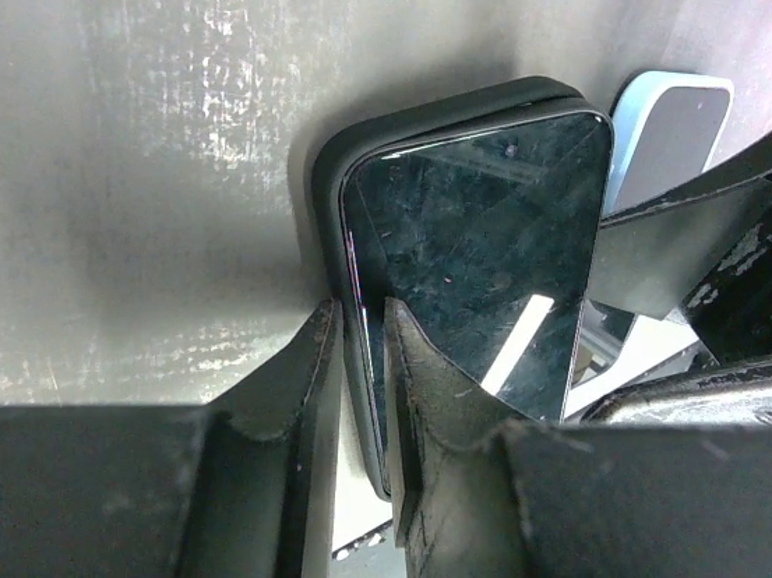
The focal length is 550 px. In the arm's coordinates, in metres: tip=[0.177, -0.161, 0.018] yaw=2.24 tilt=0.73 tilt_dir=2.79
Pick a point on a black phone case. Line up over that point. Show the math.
Black phone case: at (359, 138)
Spot straight below the gripper: (362, 313)
Gap right in the image: about -0.002 m
Gap up in the image: about 0.050 m
Image right, in the arm's axes = (cos(yaw), sin(yaw)) = (cos(2.24), sin(2.24)) = (-0.620, 0.784)
Image up, in the arm's axes = (-sin(yaw), cos(yaw)) = (-0.784, -0.620)
Move = gap right * image right + gap up * image up = -0.002 * (-0.620, 0.784) + 0.050 * (-0.784, -0.620) = (-0.038, -0.033) m
New position = tip + move = (0.177, -0.161) + (-0.038, -0.033) = (0.139, -0.194) m
Length of the move = sqrt((-0.038)^2 + (-0.033)^2) = 0.050 m
Lined up already (within 0.02 m)? 0.050 >= 0.02, so no
